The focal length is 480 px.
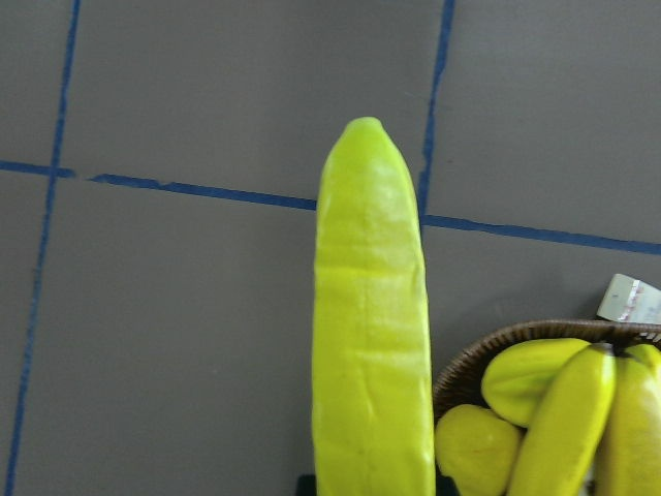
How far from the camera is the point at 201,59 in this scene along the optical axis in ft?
1.62

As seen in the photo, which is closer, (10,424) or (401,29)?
(401,29)

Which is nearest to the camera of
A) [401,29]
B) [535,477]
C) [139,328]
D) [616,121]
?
[535,477]

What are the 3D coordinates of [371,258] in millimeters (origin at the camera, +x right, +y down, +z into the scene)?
(11, 4, 135)

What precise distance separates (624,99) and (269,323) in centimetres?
38.7

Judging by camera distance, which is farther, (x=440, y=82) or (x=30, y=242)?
(x=30, y=242)

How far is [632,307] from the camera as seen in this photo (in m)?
0.41

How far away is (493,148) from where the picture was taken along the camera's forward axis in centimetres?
44.3

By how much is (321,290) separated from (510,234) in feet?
1.13

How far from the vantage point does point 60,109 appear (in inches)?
20.54

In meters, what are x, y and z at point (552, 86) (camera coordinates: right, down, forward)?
(0.201, -0.146, 0.436)

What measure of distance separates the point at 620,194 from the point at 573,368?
18.2 centimetres

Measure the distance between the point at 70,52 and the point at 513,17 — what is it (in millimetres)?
462

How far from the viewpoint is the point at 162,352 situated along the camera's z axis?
19.36 inches

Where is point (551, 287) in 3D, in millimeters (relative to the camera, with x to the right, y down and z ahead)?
(197, 37, 430)

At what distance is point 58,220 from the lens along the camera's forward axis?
0.52m

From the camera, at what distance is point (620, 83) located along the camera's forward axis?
42.6 centimetres

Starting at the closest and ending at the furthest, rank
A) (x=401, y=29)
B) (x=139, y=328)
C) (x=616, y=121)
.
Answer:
(x=616, y=121) → (x=401, y=29) → (x=139, y=328)

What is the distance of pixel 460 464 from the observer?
36.2cm

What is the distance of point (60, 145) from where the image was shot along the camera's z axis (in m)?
0.52

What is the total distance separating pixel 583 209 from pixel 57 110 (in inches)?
21.52

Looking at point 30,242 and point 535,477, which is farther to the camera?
point 30,242

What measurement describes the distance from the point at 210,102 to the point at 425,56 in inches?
8.65
